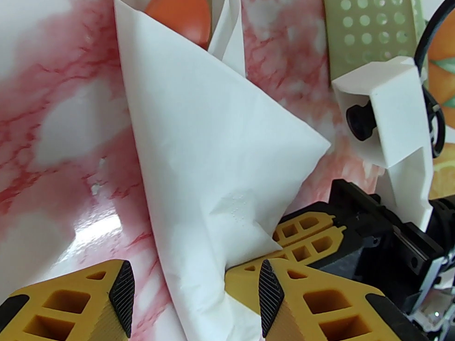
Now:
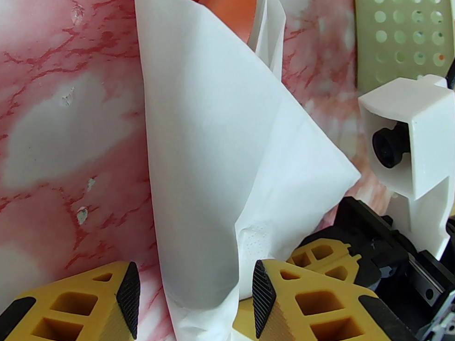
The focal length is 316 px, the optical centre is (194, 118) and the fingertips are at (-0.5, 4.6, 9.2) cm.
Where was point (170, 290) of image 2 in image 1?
[165, 260]
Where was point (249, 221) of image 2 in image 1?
[228, 191]
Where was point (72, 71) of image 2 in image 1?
[86, 77]
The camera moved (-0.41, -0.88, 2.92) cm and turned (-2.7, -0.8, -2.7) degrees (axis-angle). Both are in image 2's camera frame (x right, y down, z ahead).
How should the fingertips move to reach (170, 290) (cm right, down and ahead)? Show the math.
Match in image 1: (165, 260)
Lens distortion: too large to triangulate
Depth ≈ 9.5 cm
Right of the camera ≈ -0.8 cm
Down from the camera ≈ 5.9 cm
From the fingertips = (right, down, depth) - fingertips = (-0.8, 5.9, 9.5) - (-0.5, 4.6, 9.2) = (-0.3, 1.3, 0.3) cm
If I closed now, would that point be between the fingertips? maybe
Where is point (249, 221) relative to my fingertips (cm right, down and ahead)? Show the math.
Match in image 1: (228, 191)
Lens distortion: too large to triangulate
Depth ≈ 10.2 cm
Right of the camera ≈ 1.9 cm
Down from the camera ≈ 3.5 cm
From the fingertips = (right, down, depth) - fingertips = (1.9, 3.5, 10.2) - (-0.5, 4.6, 9.2) = (2.4, -1.1, 1.0) cm
If I closed now, would that point be between the fingertips? maybe
